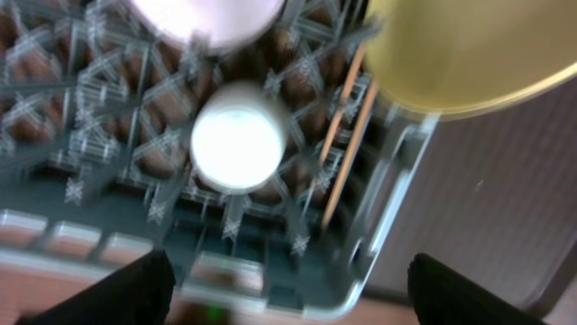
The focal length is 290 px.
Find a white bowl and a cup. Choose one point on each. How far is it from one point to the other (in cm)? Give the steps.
White bowl: at (203, 18), depth ≈ 18.3 cm
Cup: at (236, 148), depth ≈ 17.8 cm
Offset across the image ≈ 8.5 cm
Depth offset = 18.3 - 17.8 = 0.5 cm
Total distance = sqrt(offset across the image^2 + depth offset^2) = sqrt(8.5^2 + 0.5^2) = 8.5 cm
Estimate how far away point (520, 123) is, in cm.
30.7
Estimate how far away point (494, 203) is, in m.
0.334
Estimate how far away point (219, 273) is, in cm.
24.0
